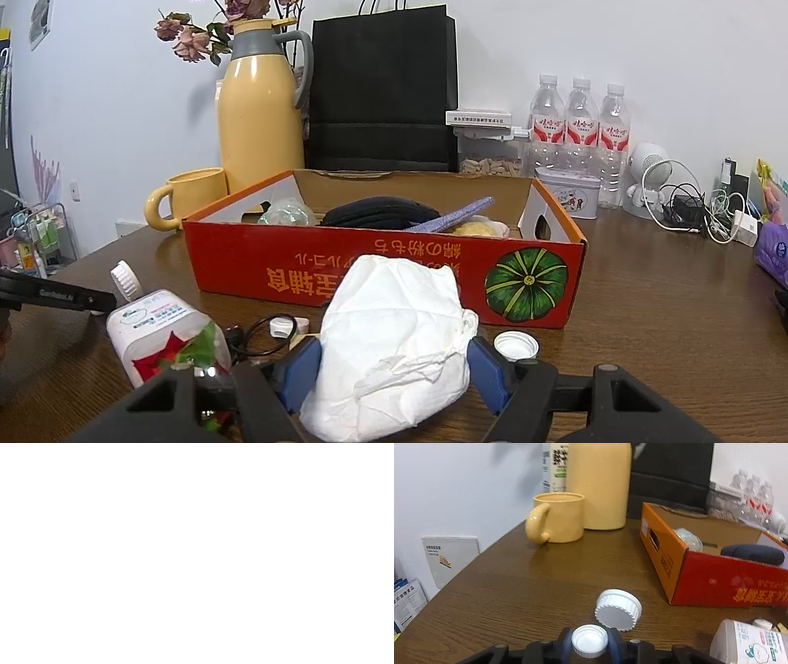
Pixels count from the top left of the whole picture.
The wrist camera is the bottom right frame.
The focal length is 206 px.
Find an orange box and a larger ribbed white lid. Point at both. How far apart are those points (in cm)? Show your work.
Orange box: at (716, 574), depth: about 19.3 cm
Larger ribbed white lid: at (617, 610), depth: about 16.8 cm
Difference in the image plane: about 11.8 cm
Depth difference = 19.3 - 16.8 = 2.5 cm
Straight-line distance = sqrt(difference in the image plane^2 + depth difference^2) = sqrt(11.8^2 + 2.5^2) = 12.1 cm
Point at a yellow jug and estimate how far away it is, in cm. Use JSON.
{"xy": [600, 470], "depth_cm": 35.5}
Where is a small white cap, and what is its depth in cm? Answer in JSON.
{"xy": [590, 641], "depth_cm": 13.4}
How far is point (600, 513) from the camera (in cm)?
39.8
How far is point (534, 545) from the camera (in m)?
0.347
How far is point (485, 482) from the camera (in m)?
0.640
